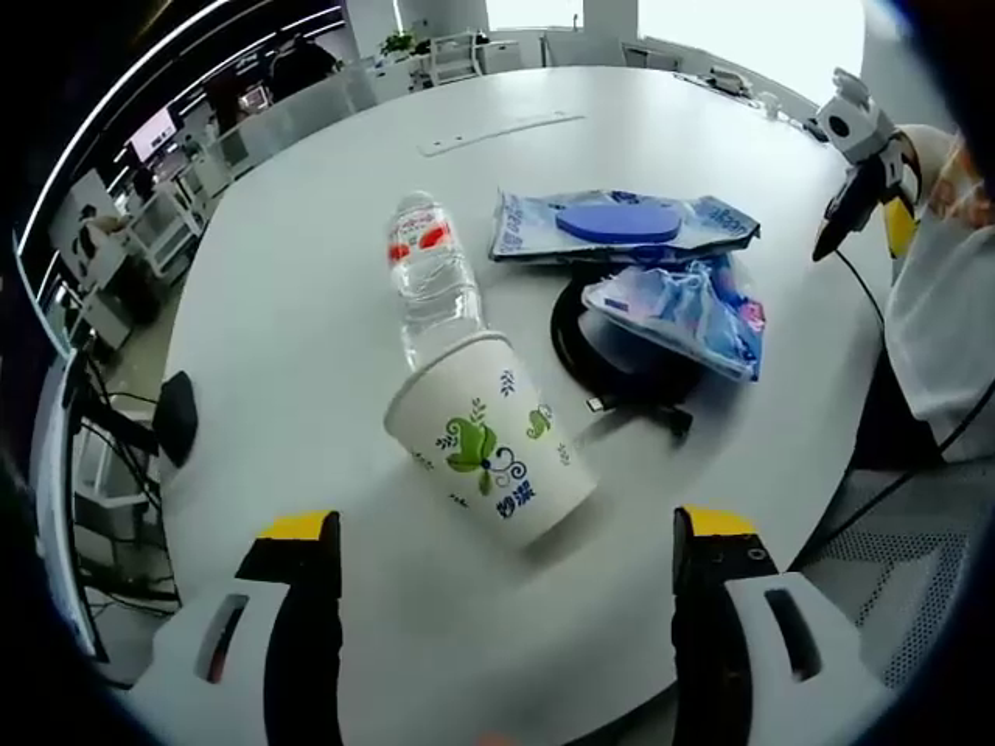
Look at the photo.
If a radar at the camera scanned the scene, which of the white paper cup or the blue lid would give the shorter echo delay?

the white paper cup

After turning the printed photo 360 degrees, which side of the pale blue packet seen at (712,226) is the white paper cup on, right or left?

left

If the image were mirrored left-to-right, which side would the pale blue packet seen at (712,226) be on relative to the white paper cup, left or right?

left

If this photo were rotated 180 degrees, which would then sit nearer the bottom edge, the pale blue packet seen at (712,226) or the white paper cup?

the pale blue packet

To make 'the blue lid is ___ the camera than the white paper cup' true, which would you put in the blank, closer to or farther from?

farther from

